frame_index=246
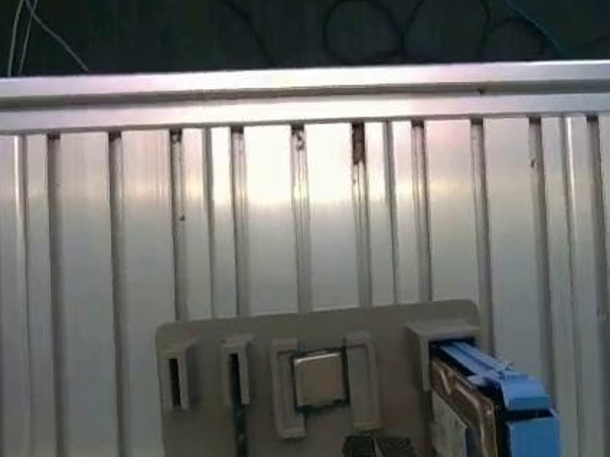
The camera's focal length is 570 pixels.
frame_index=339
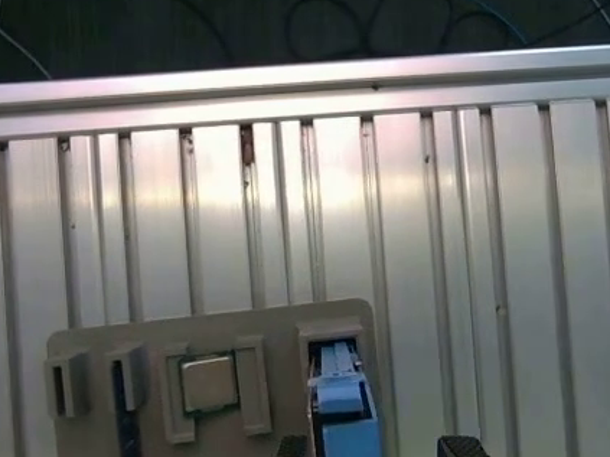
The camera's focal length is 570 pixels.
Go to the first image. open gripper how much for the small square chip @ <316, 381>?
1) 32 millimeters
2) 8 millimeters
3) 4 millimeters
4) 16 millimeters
1
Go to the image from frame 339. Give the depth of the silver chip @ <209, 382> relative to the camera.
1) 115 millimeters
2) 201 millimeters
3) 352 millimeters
3
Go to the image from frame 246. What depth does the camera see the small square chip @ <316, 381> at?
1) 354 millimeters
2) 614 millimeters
1
